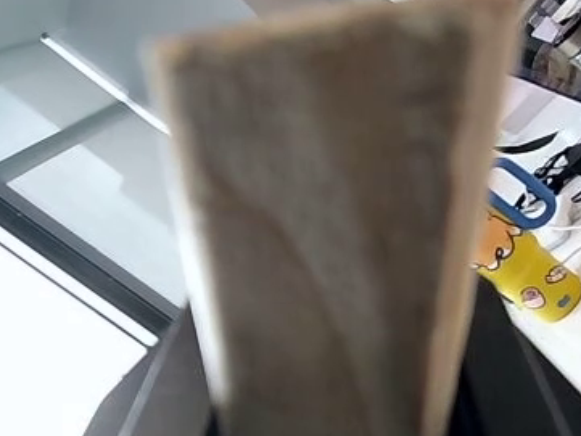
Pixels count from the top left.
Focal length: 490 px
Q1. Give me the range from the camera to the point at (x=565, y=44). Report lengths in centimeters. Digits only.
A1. 63.6

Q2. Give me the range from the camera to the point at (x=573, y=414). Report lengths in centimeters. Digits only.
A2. 5.7

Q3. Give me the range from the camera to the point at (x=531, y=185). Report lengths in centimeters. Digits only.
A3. 52.5

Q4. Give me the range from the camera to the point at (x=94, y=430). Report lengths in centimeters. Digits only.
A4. 6.3

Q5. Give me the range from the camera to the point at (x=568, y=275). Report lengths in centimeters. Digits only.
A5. 54.1

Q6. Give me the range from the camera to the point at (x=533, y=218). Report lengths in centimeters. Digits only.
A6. 54.7

